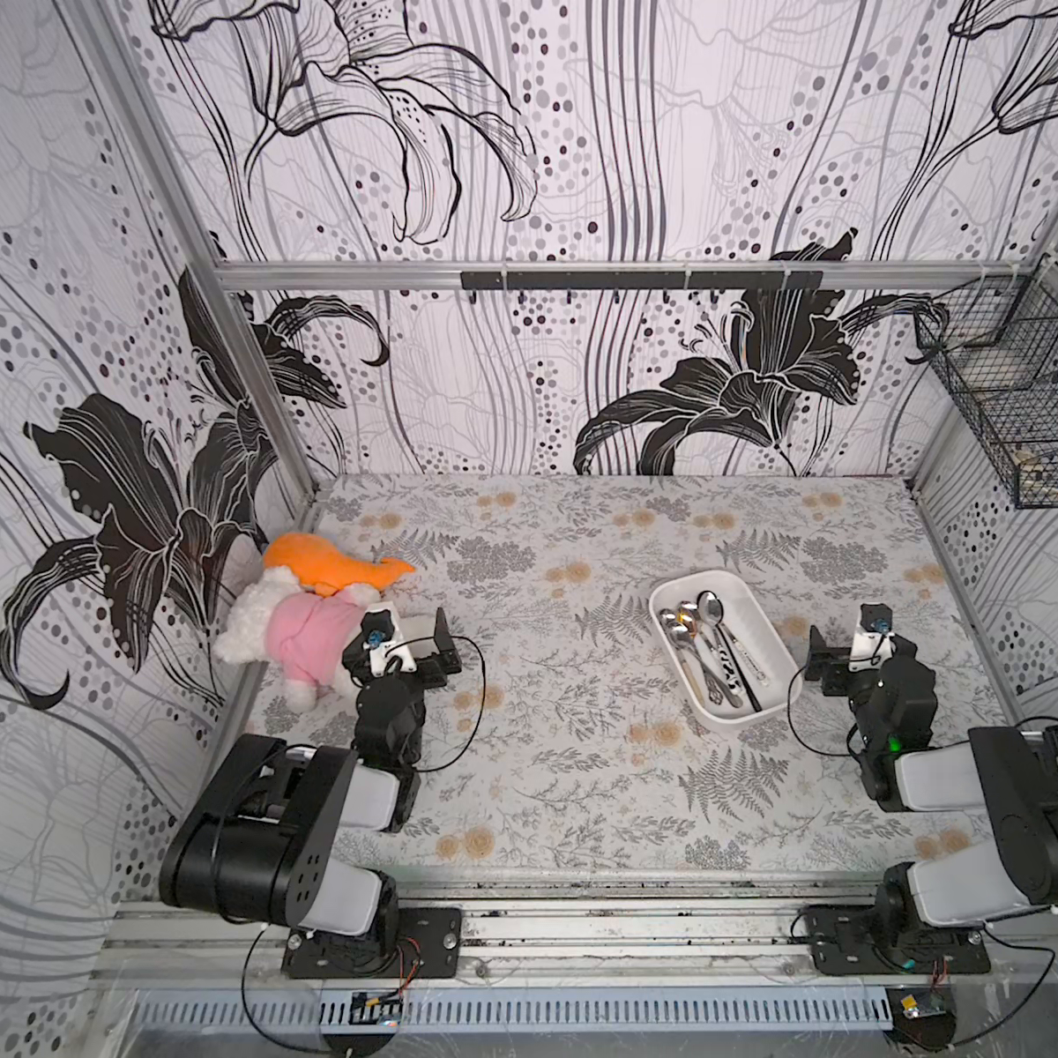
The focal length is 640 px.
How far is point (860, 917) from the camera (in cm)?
76.1
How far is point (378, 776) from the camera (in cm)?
63.7
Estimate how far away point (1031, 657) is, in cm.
97.6
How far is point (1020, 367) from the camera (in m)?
0.92
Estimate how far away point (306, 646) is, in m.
0.92
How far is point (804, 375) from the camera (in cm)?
109.8
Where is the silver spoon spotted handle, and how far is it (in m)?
(726, 668), 0.958 m
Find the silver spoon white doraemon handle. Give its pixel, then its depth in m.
(675, 629), 0.999 m
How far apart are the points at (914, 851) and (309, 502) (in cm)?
115.4
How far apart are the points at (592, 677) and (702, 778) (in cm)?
21.4
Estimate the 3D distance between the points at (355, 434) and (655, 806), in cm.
82.6
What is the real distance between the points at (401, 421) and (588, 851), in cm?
77.8
